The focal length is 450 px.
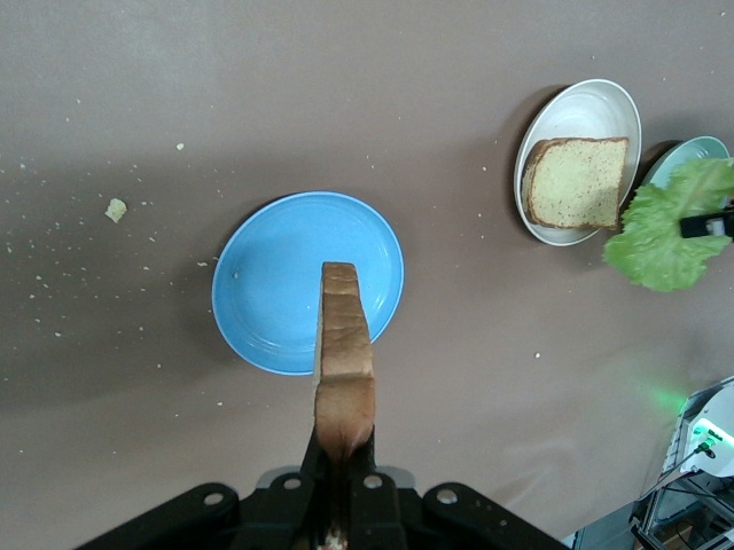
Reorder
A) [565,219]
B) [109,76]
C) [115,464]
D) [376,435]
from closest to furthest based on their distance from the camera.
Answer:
[109,76], [115,464], [565,219], [376,435]

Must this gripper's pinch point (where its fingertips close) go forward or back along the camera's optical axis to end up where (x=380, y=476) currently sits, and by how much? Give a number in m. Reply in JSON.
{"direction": "back", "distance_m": 0.045}

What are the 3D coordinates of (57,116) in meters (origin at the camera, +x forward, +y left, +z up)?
(0.330, 0.235, 0.123)

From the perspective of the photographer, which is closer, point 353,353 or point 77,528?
point 353,353

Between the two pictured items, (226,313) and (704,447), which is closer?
(226,313)

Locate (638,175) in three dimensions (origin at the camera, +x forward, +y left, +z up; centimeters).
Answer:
(61.5, -37.3, 14.6)

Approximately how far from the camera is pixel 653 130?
1.947ft

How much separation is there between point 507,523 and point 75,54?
15.69 inches

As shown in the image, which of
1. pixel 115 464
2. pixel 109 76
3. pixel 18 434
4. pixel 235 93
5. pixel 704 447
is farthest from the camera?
pixel 704 447

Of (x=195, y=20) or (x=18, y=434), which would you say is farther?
(x=18, y=434)

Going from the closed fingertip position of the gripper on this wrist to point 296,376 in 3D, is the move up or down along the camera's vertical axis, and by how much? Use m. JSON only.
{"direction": "down", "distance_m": 0.047}

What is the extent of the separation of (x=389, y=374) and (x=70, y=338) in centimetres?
34.1

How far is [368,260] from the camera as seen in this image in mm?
477

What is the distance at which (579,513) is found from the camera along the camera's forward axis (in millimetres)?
908

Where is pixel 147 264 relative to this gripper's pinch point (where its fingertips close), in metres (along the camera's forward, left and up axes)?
(0.230, 0.189, 0.076)

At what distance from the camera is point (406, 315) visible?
535 mm

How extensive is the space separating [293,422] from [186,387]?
13.4cm

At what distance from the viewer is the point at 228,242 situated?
1.365ft

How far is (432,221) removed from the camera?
50.3 centimetres

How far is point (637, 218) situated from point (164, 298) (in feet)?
1.723

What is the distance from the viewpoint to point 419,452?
24.99 inches

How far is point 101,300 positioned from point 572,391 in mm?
693

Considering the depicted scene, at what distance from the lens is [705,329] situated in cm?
84.8

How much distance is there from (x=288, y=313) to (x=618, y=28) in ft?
1.634

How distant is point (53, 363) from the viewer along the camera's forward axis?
15.45 inches

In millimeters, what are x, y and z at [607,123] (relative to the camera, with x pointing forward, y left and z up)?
(550, -294, 196)

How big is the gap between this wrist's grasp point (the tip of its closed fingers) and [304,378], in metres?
0.354
